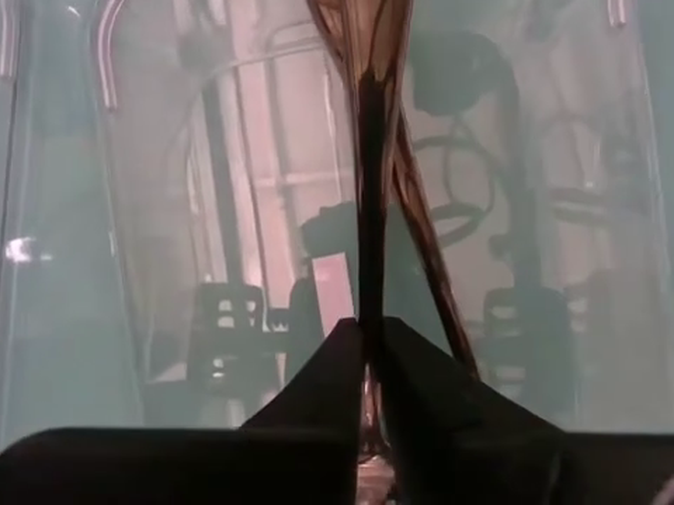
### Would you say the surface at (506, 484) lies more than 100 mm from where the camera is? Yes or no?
No

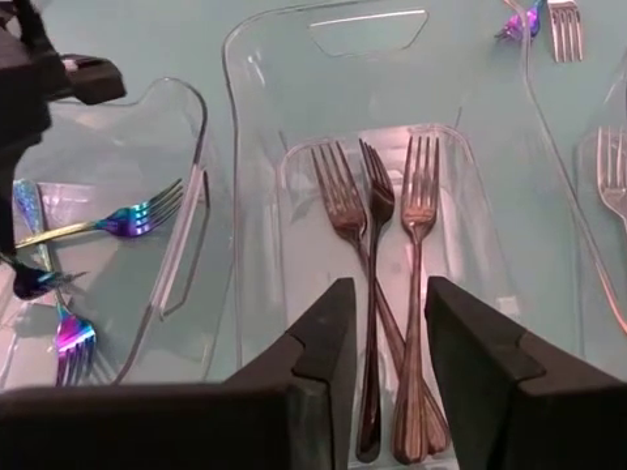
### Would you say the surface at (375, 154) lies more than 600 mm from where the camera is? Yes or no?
No

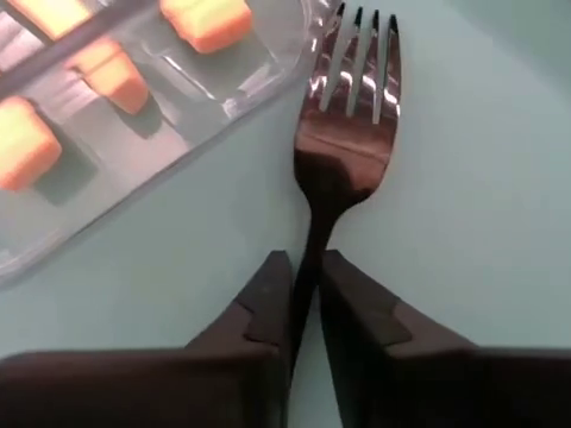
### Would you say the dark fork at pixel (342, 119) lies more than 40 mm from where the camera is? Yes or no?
Yes

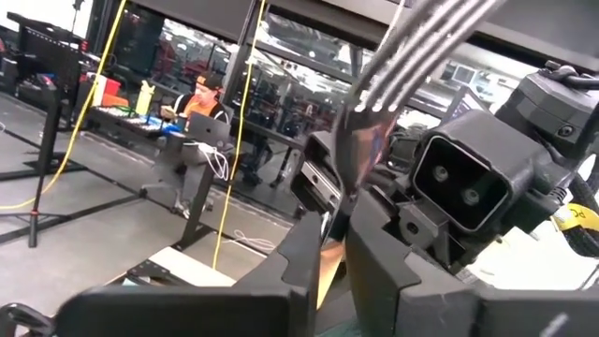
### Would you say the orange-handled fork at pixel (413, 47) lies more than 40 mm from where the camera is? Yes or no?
Yes

